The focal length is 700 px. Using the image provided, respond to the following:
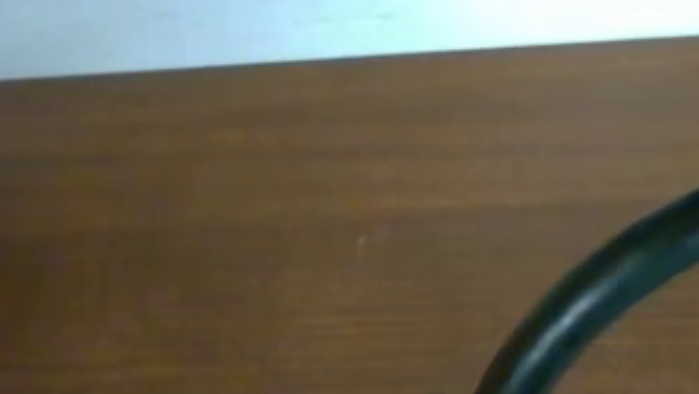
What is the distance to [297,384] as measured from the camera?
41.3 centimetres

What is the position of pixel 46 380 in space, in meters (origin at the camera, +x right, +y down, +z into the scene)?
(-0.174, 0.107, 0.450)

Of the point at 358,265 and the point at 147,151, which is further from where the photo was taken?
the point at 147,151

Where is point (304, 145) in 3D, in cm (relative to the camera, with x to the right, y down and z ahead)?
(-3.0, -3.7, 52.0)

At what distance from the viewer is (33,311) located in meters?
0.482

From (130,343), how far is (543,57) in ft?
1.144

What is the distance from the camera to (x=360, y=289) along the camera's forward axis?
441mm

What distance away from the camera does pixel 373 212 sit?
0.473m

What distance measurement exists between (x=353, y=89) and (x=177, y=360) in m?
0.231

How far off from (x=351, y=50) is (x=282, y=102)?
0.067 meters

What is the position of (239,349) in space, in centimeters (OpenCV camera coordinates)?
(-6.2, 9.0, 43.4)

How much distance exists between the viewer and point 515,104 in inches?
19.78

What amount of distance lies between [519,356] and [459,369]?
1.109ft

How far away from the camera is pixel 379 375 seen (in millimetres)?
405

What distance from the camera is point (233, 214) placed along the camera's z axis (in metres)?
0.495

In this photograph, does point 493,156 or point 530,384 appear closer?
point 530,384

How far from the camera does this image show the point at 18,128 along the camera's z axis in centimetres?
58.6

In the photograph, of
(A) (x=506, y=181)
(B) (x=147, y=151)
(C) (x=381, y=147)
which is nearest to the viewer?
(A) (x=506, y=181)

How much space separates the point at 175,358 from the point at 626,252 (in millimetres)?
404

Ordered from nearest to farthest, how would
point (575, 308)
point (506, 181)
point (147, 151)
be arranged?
point (575, 308), point (506, 181), point (147, 151)

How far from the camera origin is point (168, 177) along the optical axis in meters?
0.527

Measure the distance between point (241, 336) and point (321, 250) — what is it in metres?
0.071

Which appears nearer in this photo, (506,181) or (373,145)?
(506,181)
